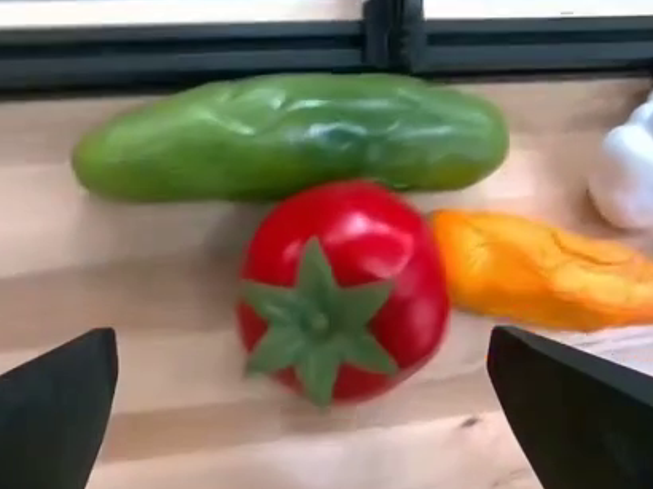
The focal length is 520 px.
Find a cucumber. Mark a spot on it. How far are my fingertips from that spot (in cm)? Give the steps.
Where the fingertips would meet: pixel (315, 348), depth ≈ 10.9 cm
Cucumber: pixel (249, 139), depth ≈ 17.3 cm
Forward = object depth - fingertip depth = 17.3 - 10.9 = 6.4 cm
Right of the fingertips ≈ -1.6 cm
Down from the fingertips ≈ -5.9 cm
Total distance = sqrt(forward^2 + right^2 + down^2) = sqrt(6.4^2 + (-1.6)^2 + (-5.9)^2) = 8.9 cm
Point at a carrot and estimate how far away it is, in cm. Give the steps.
Location: (550, 277)
Edge pixels: (547, 326), (567, 233)
Apparent size = sqrt((567 - 547)^2 + (326 - 233)^2) = 95 px
Physical size ≈ 3.6 cm
Depth = focal length * physical size / apparent size = 520 * 3.6 / 95 = 19.7 cm
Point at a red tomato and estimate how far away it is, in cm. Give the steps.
Location: (341, 338)
Edge pixels: (316, 188), (363, 398)
Apparent size = sqrt((363 - 316)^2 + (398 - 188)^2) = 215 px
Physical size ≈ 6.4 cm
Depth = focal length * physical size / apparent size = 520 * 6.4 / 215 = 15.5 cm
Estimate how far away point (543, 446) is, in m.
0.090
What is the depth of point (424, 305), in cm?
14.6
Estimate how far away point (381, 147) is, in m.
0.180
